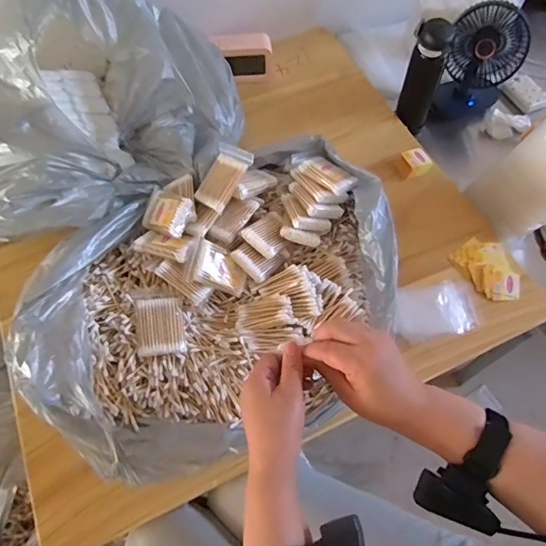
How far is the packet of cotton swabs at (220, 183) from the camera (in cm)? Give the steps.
Opposite edges: (239, 147), (208, 207)
Real span ≈ 9.3 cm
Span in the image = sqrt((239 - 208)^2 + (207 - 147)^2) = 68 px
Focal length ≈ 450 px
Depth = focal length * real span / span in the image = 450 * 9.3 / 68 = 61.5 cm
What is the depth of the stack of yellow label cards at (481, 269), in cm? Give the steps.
Opposite edges: (466, 241), (516, 299)
Real span ≈ 12.2 cm
Span in the image = sqrt((516 - 466)^2 + (299 - 241)^2) = 77 px
Depth = focal length * real span / span in the image = 450 * 12.2 / 77 = 71.3 cm
